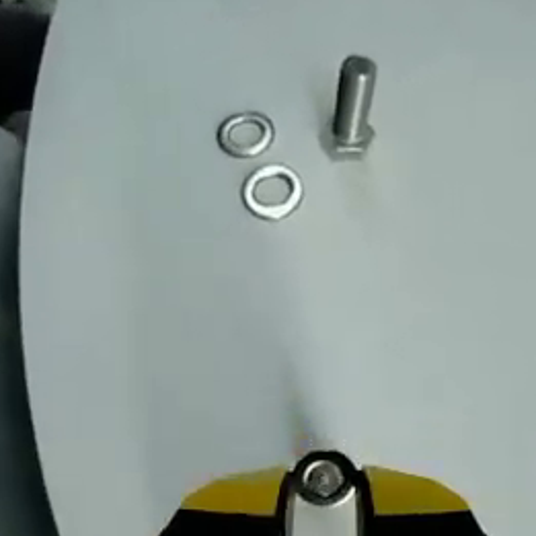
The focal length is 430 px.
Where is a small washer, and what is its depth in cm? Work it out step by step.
Location: (241, 120)
Edges: (218, 134), (274, 134)
Size in pixels = 274 - 218 = 56 px
Real size ~ 3.6 cm
Distance from the camera = focal length * real size / size in pixels = 430 * 3.6 / 56 = 27.6 cm
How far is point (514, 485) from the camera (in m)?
0.195
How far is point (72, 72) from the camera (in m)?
0.291
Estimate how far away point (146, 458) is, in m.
0.198
